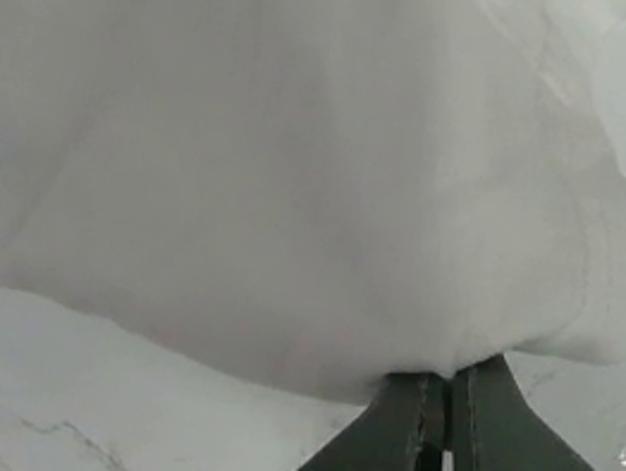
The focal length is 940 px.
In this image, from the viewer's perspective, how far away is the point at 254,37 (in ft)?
0.648

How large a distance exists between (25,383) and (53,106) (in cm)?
6.9

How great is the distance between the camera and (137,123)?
21.3 cm

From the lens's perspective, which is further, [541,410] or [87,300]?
[541,410]

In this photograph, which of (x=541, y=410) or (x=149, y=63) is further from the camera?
(x=541, y=410)

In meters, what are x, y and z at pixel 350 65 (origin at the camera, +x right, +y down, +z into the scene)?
(0.007, -0.033, 0.185)

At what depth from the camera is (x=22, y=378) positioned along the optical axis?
23.8 cm

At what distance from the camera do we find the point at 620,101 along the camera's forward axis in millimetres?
224

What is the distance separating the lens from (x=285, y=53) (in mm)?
193

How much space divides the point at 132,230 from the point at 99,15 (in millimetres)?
47

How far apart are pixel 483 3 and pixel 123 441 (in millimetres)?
140

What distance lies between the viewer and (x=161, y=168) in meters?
0.213

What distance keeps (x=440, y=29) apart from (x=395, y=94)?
0.016m

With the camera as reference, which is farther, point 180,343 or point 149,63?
point 180,343

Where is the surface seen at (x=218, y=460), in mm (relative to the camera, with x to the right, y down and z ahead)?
(-24, 58, 248)

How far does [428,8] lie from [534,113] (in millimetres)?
34

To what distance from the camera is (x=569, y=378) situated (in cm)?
24.8

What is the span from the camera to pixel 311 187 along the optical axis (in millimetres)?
185

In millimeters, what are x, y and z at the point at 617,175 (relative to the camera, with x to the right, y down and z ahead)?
(76, -15, 227)

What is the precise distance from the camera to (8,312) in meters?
0.232

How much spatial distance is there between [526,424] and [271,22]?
0.387 feet
